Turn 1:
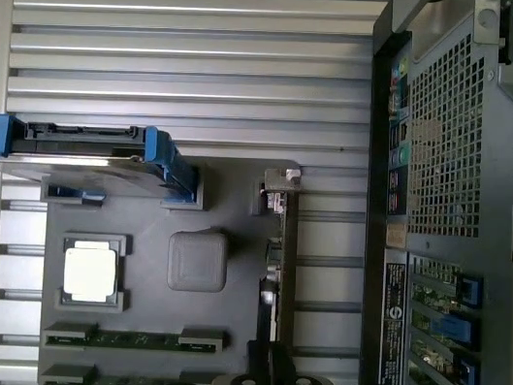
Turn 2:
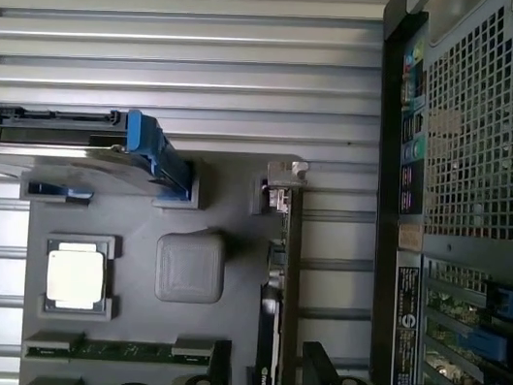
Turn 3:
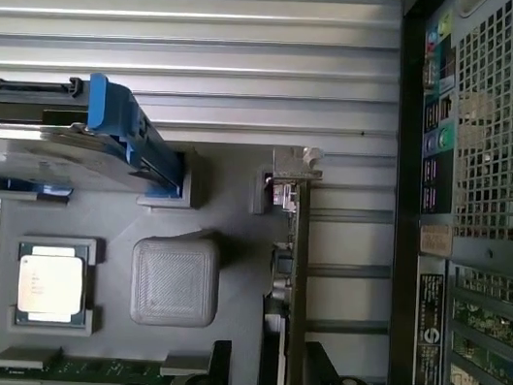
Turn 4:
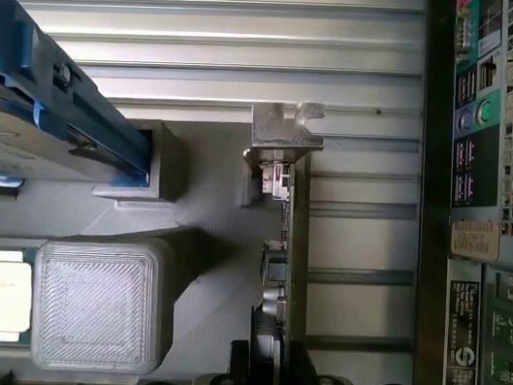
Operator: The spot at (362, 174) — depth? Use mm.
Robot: 228mm
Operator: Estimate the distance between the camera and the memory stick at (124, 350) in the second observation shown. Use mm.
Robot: 276mm
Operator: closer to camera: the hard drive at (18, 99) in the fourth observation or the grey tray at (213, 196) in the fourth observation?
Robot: the hard drive
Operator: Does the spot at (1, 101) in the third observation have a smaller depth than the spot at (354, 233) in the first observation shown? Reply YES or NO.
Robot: YES
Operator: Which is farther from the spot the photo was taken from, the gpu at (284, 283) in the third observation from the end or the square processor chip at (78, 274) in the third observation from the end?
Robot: the square processor chip
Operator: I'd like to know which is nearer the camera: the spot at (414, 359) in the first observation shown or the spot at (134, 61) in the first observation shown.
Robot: the spot at (414, 359) in the first observation shown
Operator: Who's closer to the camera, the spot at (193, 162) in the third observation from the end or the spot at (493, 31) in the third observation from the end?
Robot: the spot at (493, 31) in the third observation from the end
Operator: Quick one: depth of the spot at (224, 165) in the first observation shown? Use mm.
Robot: 331mm
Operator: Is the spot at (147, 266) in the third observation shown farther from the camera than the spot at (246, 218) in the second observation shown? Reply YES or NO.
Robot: NO
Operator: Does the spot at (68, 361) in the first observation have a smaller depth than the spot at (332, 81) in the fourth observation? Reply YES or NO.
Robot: NO
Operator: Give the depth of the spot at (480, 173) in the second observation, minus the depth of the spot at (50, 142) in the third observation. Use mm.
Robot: 78mm
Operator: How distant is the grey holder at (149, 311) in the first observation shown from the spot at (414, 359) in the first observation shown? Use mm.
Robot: 217mm
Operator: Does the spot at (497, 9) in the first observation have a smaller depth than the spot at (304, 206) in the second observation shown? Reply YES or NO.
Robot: YES
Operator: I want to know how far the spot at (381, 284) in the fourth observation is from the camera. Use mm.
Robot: 224mm
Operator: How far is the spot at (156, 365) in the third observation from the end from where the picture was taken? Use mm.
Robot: 265mm
